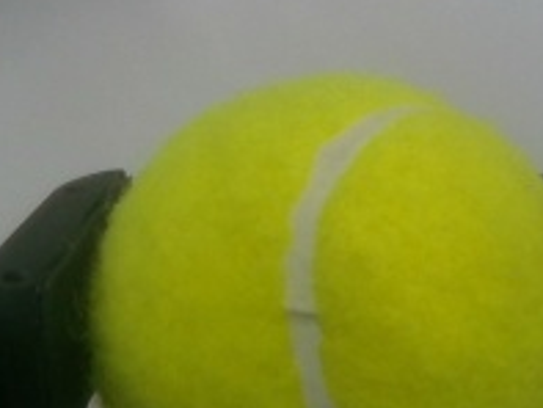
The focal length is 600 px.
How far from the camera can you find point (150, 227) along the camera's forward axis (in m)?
0.070

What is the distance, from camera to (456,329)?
0.204ft

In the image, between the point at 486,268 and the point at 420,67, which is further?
the point at 420,67

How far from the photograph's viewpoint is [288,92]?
0.078 metres

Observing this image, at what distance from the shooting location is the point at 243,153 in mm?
70

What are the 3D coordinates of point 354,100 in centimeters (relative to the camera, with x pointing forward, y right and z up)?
(7.4, 1.0, 1.3)

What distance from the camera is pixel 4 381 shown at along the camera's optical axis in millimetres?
67

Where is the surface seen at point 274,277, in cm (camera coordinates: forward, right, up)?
(6.3, 0.0, -0.8)

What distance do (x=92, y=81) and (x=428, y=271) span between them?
0.493 ft

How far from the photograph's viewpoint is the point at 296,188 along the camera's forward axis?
6.6cm

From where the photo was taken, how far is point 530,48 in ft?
0.618

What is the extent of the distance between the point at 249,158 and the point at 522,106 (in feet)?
0.440

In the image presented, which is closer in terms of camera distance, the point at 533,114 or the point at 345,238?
the point at 345,238

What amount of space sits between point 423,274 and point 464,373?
0.035ft

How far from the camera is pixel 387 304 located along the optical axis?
0.203ft

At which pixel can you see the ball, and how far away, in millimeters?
(345, 307), 62 millimeters
